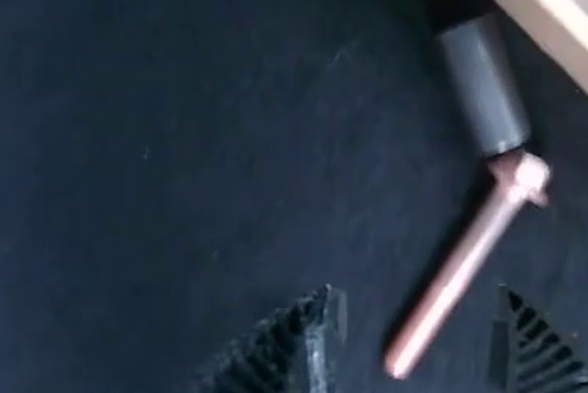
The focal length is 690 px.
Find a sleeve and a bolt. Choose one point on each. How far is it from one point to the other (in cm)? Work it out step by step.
Sleeve: at (482, 82), depth: about 19.0 cm
Bolt: at (464, 269), depth: about 20.4 cm
Gap across the image: about 5.3 cm
Depth gap = 20.4 - 19.0 = 1.4 cm
Total distance = sqrt(gap across the image^2 + depth gap^2) = sqrt(5.3^2 + 1.4^2) = 5.5 cm
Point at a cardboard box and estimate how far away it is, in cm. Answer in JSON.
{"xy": [584, 44], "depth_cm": 15.6}
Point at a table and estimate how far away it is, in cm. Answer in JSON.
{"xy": [81, 76], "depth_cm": 19.7}
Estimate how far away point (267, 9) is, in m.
0.20
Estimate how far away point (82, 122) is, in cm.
19.9
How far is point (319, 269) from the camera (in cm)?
20.9
